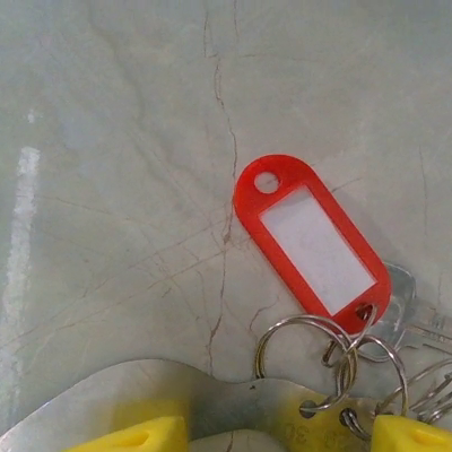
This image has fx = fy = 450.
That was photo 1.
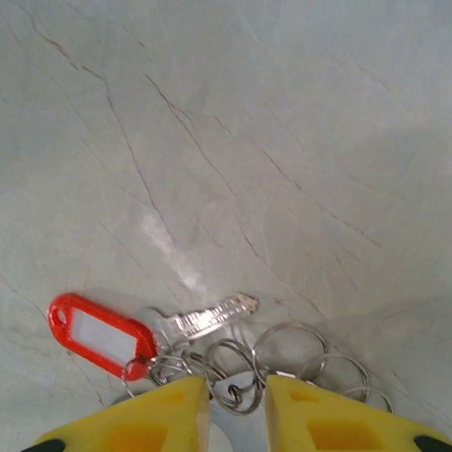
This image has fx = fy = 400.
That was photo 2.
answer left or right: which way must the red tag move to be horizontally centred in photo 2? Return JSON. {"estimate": "right"}
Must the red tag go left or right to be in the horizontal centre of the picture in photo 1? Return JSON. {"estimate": "left"}
